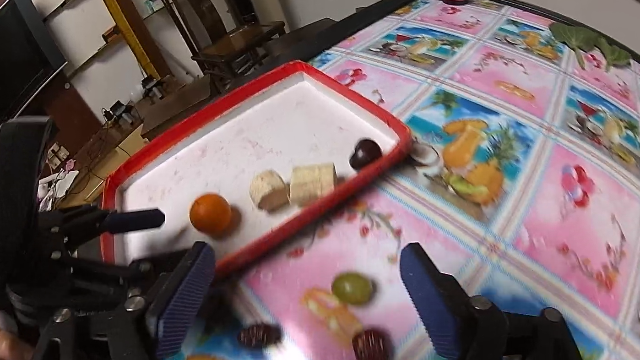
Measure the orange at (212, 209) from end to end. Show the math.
Real size ≈ 3.4 cm
Edges: (202, 232), (219, 195)
Size in pixels = √((219 - 202)² + (232 - 195)²) = 41 px
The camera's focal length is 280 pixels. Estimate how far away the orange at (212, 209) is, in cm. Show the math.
Distance from the camera = focal length · real size / size in pixels = 280 · 3.4 / 41 = 23.2 cm
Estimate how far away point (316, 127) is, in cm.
29.1
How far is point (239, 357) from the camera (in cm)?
16.3
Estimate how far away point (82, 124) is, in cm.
154.2
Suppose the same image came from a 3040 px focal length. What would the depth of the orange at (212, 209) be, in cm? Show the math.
Distance from the camera = focal length · real size / size in pixels = 3040 · 3.4 / 41 = 252.1 cm
